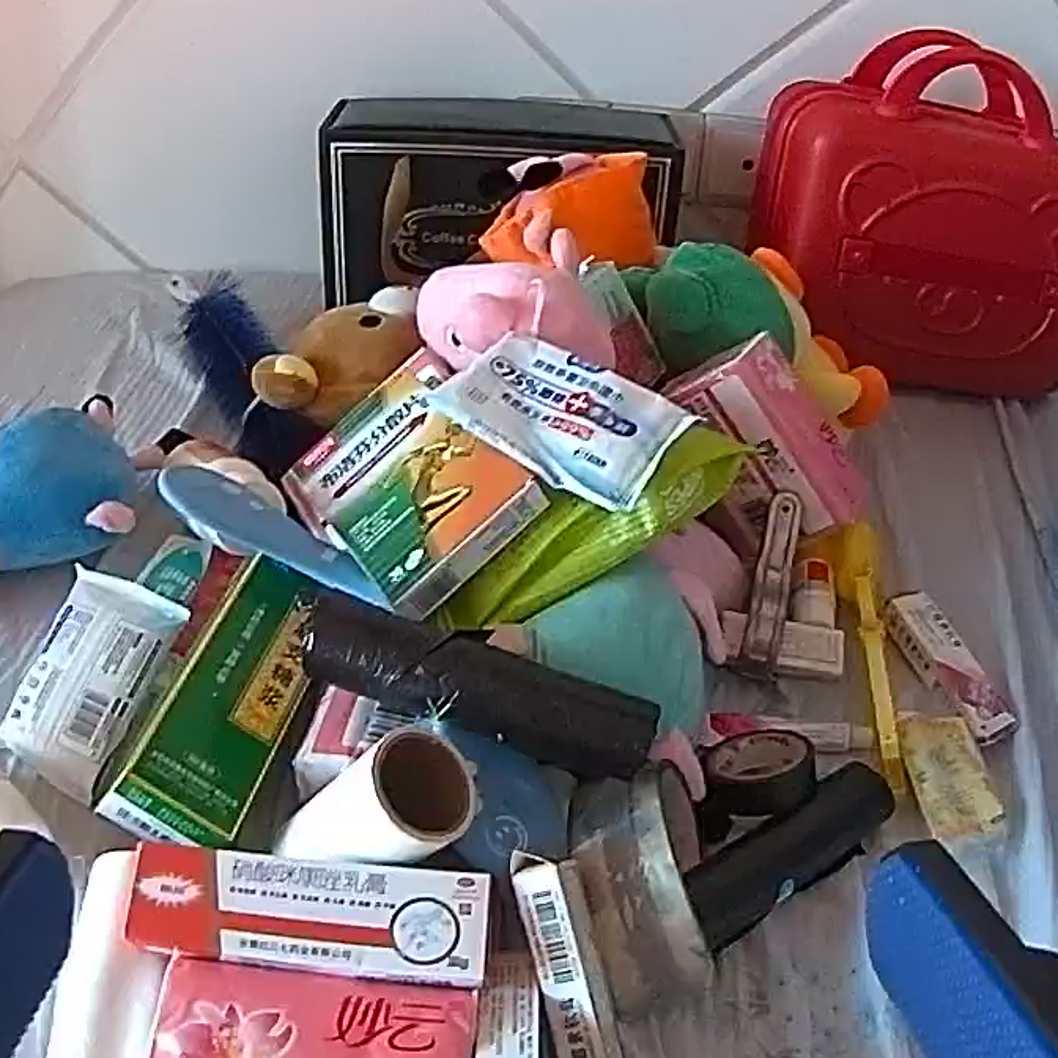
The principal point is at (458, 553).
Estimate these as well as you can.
> Using a camera-centered coordinate system with x right, y down, z forward, where is the white roll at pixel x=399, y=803, in cm?
(-2.2, 8.9, 34.2)
